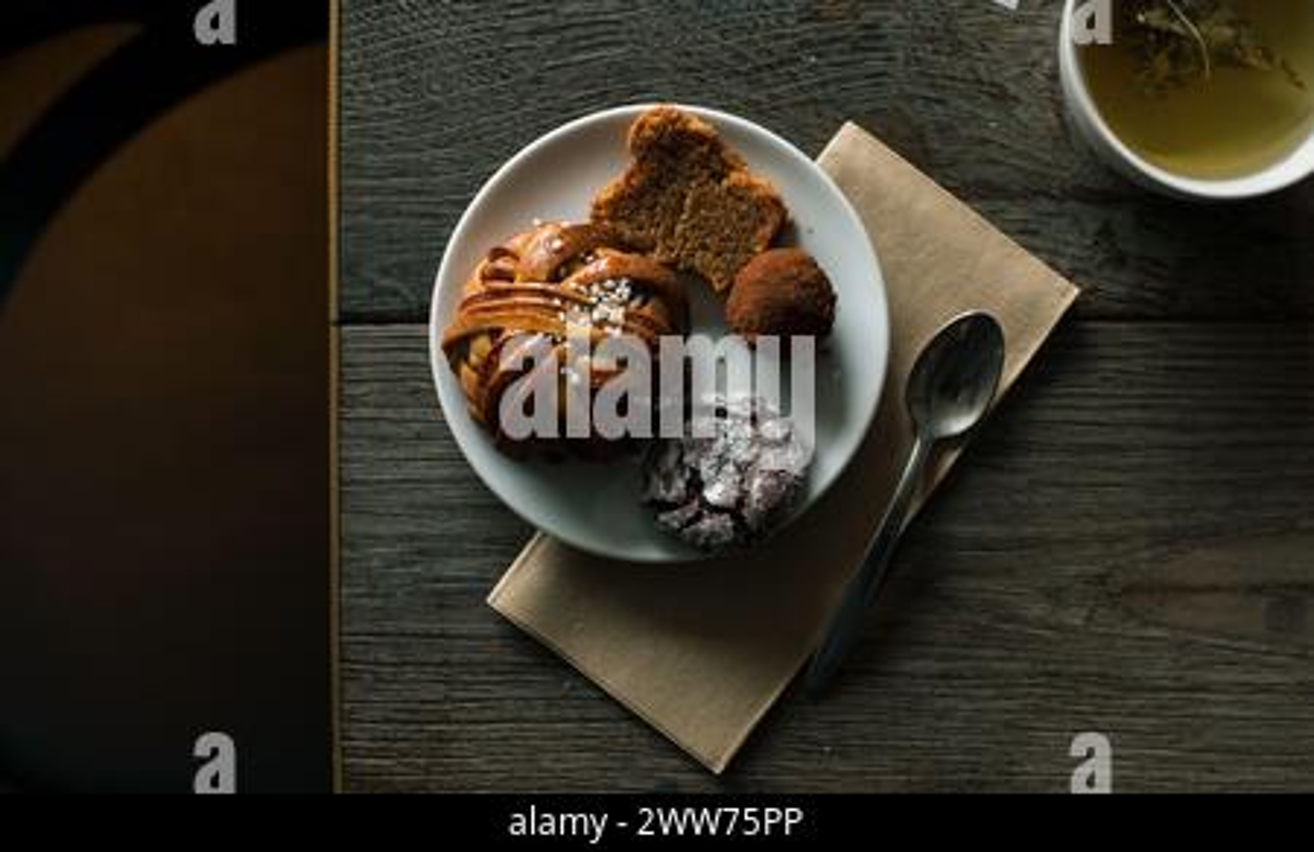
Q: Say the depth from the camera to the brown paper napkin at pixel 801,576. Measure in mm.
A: Estimated at 776 mm.
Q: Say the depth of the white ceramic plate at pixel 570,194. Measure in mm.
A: Estimated at 770 mm.
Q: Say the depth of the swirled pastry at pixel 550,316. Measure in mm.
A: Estimated at 735 mm.
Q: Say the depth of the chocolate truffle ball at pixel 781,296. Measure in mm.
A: Estimated at 741 mm.
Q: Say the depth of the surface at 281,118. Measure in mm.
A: Estimated at 929 mm.
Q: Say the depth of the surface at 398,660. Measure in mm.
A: Estimated at 791 mm.
